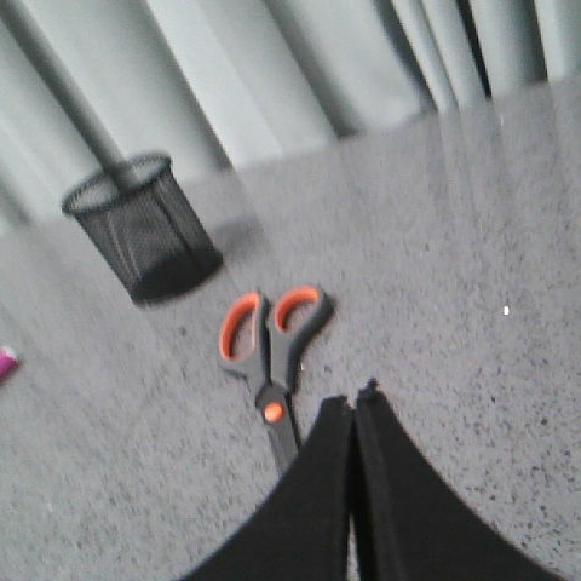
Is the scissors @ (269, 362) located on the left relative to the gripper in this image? Yes
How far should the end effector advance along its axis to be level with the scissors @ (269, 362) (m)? About 0.217 m
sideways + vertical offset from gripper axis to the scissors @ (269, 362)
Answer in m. 0.049 m left, 0.101 m down
